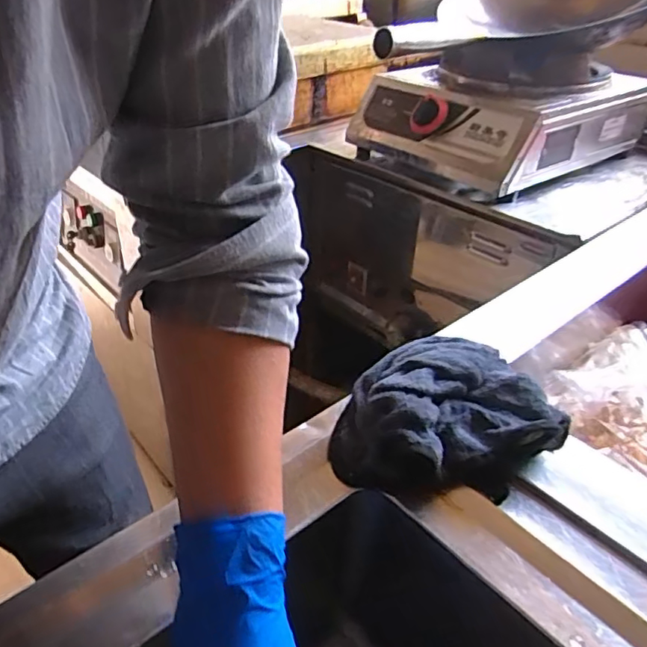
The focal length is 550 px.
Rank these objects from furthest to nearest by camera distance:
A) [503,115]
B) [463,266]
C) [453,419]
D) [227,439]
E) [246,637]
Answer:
1. [463,266]
2. [503,115]
3. [453,419]
4. [227,439]
5. [246,637]

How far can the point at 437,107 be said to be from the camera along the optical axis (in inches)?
32.34

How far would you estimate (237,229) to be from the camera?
296 mm

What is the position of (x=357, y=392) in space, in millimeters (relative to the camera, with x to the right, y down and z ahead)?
(25, 55, 456)

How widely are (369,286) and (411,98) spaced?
349mm

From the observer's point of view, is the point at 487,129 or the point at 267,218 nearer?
the point at 267,218

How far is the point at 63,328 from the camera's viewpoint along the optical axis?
47.2 centimetres

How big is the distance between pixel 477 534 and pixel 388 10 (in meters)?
1.45

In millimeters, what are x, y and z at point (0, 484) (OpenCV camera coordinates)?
(-274, 137, 442)

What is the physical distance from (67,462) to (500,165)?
2.122 ft

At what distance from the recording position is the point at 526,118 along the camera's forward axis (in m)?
0.76

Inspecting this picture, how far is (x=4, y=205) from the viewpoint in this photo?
7.34 inches

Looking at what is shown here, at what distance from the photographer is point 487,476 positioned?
0.41 metres

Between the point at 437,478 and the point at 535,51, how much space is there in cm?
79.4

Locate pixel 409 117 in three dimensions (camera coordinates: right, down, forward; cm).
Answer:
(13.0, -32.2, 86.5)

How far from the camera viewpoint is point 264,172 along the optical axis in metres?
0.31

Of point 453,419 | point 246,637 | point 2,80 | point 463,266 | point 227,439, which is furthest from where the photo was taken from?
point 463,266

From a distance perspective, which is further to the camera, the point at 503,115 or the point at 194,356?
the point at 503,115

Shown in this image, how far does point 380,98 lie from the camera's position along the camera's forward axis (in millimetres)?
909

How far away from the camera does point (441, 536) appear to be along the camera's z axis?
1.259 feet

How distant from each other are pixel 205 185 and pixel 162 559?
23.8cm

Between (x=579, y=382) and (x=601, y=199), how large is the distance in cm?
37.7

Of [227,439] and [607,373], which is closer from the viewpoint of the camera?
[227,439]
